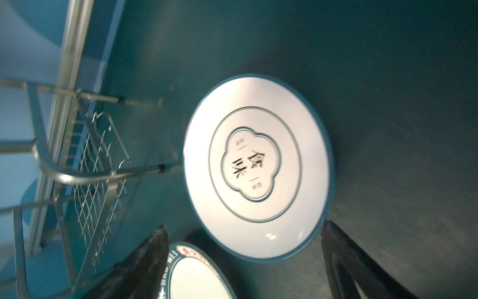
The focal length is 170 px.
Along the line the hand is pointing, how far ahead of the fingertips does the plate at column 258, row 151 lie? Estimated 11.3 centimeters.
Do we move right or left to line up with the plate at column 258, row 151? My answer: right.
